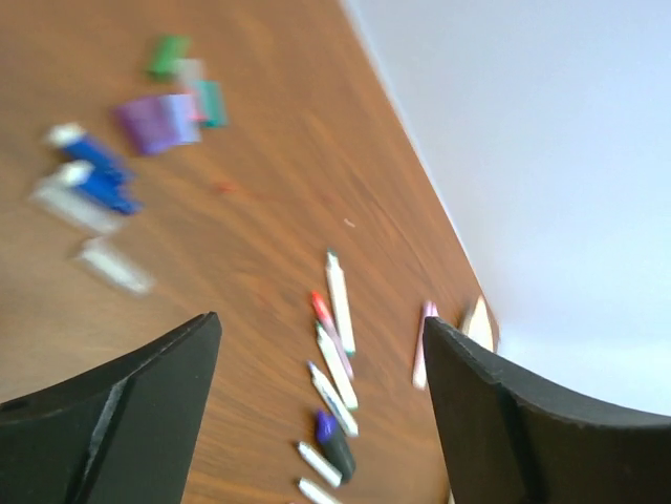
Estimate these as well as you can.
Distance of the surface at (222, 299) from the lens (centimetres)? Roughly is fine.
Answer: 30
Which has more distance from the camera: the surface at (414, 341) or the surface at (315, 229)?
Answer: surface at (414, 341)
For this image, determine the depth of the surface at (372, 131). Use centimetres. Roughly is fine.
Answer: 50
